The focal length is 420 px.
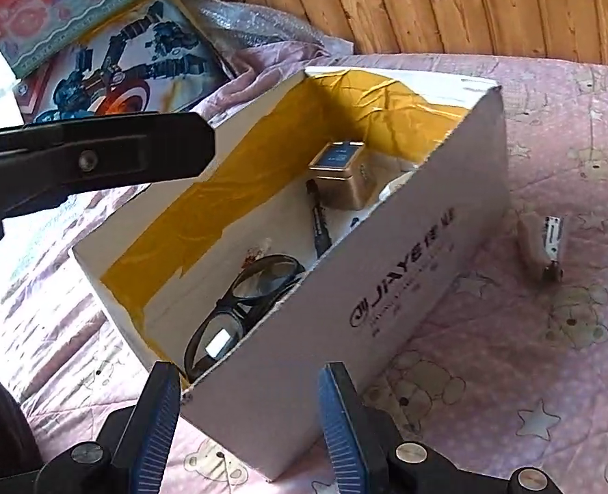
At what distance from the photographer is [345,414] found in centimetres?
9.2

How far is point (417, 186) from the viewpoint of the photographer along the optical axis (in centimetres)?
23.4

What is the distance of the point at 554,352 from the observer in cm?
24.6

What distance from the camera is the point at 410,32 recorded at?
66.6 centimetres

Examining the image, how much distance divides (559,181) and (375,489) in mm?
384

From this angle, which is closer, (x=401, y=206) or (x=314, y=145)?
(x=401, y=206)

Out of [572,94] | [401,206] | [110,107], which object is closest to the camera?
[401,206]

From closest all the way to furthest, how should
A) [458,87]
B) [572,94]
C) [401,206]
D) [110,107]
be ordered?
1. [401,206]
2. [458,87]
3. [572,94]
4. [110,107]

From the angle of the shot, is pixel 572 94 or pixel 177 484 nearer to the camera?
pixel 177 484

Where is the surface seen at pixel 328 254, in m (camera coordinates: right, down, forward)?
(0.012, 0.003, 0.205)

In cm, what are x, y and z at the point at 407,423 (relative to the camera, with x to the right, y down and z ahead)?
(7.2, 11.6, 25.7)

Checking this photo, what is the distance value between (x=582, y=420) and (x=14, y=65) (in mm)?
1058

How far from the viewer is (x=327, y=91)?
1.395 ft

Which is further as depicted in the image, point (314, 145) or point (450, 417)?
point (314, 145)

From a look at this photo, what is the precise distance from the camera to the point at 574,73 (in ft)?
1.557

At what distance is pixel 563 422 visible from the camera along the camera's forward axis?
0.706ft

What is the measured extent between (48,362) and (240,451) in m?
0.315

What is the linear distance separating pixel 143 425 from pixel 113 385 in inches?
12.92

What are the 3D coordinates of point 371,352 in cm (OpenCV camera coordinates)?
(4.5, 6.8, 26.8)

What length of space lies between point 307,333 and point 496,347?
5.90 inches

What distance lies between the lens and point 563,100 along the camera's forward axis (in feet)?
1.461

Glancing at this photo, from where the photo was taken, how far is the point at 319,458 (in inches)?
10.08

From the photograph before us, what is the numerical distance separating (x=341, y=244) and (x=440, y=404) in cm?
14.0
